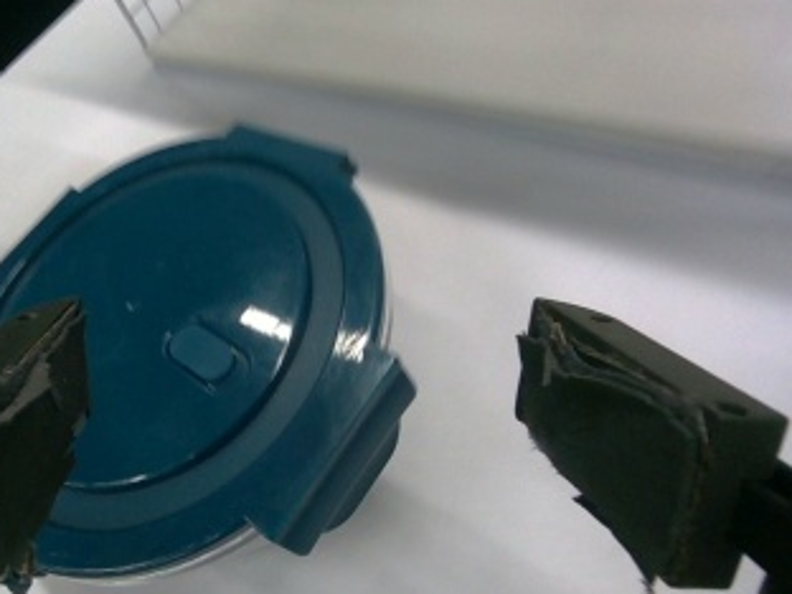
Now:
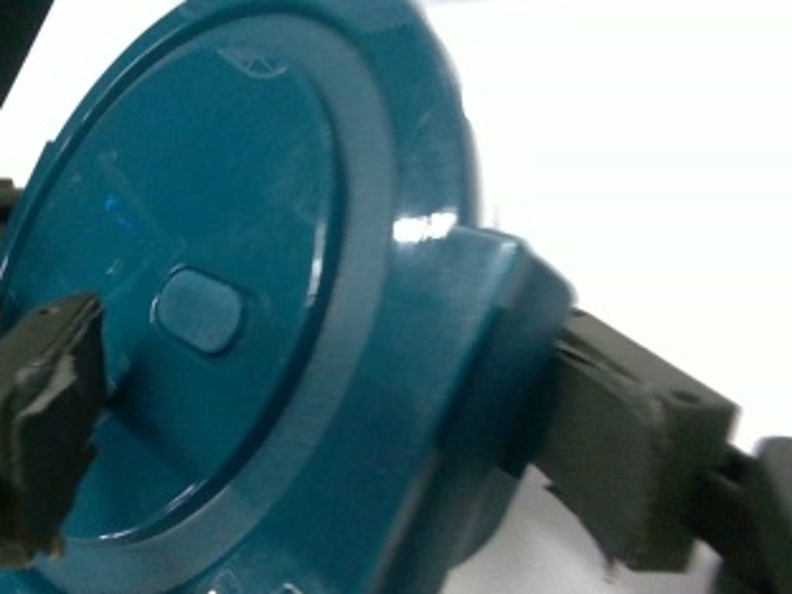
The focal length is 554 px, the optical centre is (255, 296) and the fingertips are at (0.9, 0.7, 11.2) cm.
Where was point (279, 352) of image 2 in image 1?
[256, 389]
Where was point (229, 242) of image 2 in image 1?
[230, 314]
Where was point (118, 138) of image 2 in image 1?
[128, 216]
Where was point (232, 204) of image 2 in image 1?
[232, 291]
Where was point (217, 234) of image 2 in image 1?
[221, 306]
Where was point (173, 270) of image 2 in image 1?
[187, 322]
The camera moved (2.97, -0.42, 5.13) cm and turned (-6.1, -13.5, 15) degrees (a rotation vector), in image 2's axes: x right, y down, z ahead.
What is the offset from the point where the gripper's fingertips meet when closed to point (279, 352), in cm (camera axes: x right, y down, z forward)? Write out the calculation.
Match in image 1: (256, 389)
Lens distortion: small
Corrected for the turn = (256, 389) rotated by (6.1, 13.5, -15) degrees = (404, 311)
Disparity in x = 404 - 279 = 125 px
Pixels from centre = 404 - 255 = 149 px
Depth = (focal length · move right - pixels from centre · move ahead) / disparity = (554 · 2.97 - 149 · 5.13) / 125 = (1645.38 - 764.37) / 125 = 881.01 / 125 = 7.0 cm
Right of the camera = (x - centre x) · depth / focal length = (279 - 255) · 7.0 / 554 = 0.3 cm
Down from the camera = (y - centre y) · depth / focal length = (352 - 296) · 7.0 / 554 = 0.7 cm
From the fingertips = (right, down, depth) - fingertips = (0.3, 0.7, 7.0) - (0.9, 0.7, 11.2) = (-0.6, 0.0, -4.2) cm
Between the fingers? maybe
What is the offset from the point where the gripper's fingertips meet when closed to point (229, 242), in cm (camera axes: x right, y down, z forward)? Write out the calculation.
Match in image 1: (230, 314)
Lens distortion: small
Corrected for the turn = (230, 314) rotated by (6.1, 13.5, -15) degrees = (358, 244)
Disparity in x = 358 - 229 = 129 px
Pixels from centre = 358 - 255 = 103 px
Depth = (focal length · move right - pixels from centre · move ahead) / disparity = (554 · 2.97 - 103 · 5.13) / 129 = (1645.38 - 528.39) / 129 = 1116.99 / 129 = 8.7 cm
Right of the camera = (x - centre x) · depth / focal length = (229 - 255) · 8.7 / 554 = -0.4 cm
Down from the camera = (y - centre y) · depth / focal length = (242 - 296) · 8.7 / 554 = -0.8 cm
From the fingertips = (right, down, depth) - fingertips = (-0.4, -0.8, 8.7) - (0.9, 0.7, 11.2) = (-1.3, -1.5, -2.5) cm
Between the fingers? no
